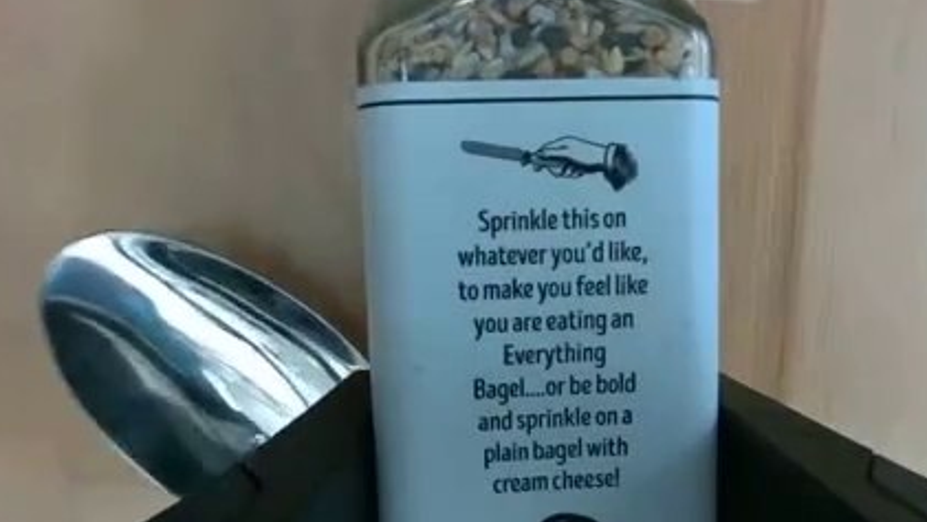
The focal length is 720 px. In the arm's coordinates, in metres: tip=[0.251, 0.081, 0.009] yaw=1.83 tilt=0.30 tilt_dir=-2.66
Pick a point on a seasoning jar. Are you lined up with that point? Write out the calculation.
Seasoning jar: pixel (540, 91)
Spot straight below the gripper: (551, 407)
Gap right in the picture ≈ -0.002 m
Gap up in the picture ≈ 0.042 m
Picture right, in the arm's axes = (cos(yaw), sin(yaw)) = (cos(1.83), sin(1.83)) = (-0.256, 0.967)
Picture up, in the arm's axes = (-sin(yaw), cos(yaw)) = (-0.967, -0.256)
Move = gap right × picture right + gap up × picture up = -0.002 × (-0.256, 0.967) + 0.042 × (-0.967, -0.256) = (-0.040, -0.013) m
Target = tip + move = (0.251, 0.081) + (-0.040, -0.013) = (0.211, 0.068) m
Distance to move = √((-0.040)² + (-0.013)²) = 0.042 m
Lined up (within 0.02 m)? 0.042 ≥ 0.02, so no
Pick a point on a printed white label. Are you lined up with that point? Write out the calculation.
Printed white label: pixel (540, 181)
Spot straight below the gripper: (551, 407)
Gap right in the picture ≈ -0.003 m
Gap up in the picture ≈ 0.032 m
Picture right, in the arm's axes = (cos(yaw), sin(yaw)) = (cos(1.83), sin(1.83)) = (-0.256, 0.967)
Picture up, in the arm's axes = (-sin(yaw), cos(yaw)) = (-0.967, -0.256)
Move = gap right × picture right + gap up × picture up = -0.003 × (-0.256, 0.967) + 0.032 × (-0.967, -0.256) = (-0.030, -0.011) m
Target = tip + move = (0.251, 0.081) + (-0.030, -0.011) = (0.221, 0.070) m
Distance to move = √((-0.030)² + (-0.011)²) = 0.032 m
Lined up (within 0.02 m)? 0.032 ≥ 0.02, so no
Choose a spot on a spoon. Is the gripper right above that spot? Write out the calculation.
Spoon: pixel (199, 357)
Spot straight below the gripper: (551, 407)
Gap right in the picture ≈ -0.055 m
Gap up in the picture ≈ 0.006 m
Picture right, in the arm's axes = (cos(yaw), sin(yaw)) = (cos(1.83), sin(1.83)) = (-0.256, 0.967)
Picture up, in the arm's axes = (-sin(yaw), cos(yaw)) = (-0.967, -0.256)
Move = gap right × picture right + gap up × picture up = -0.055 × (-0.256, 0.967) + 0.006 × (-0.967, -0.256) = (0.008, -0.055) m
Target = tip + move = (0.251, 0.081) + (0.008, -0.055) = (0.259, 0.026) m
Distance to move = √(0.008² + (-0.055)²) = 0.056 m
Lined up (within 0.02 m)? 0.056 ≥ 0.02, so no
